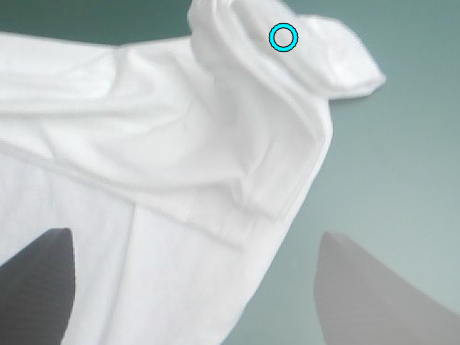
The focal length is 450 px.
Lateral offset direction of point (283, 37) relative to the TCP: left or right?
right
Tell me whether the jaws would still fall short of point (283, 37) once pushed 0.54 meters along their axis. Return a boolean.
False
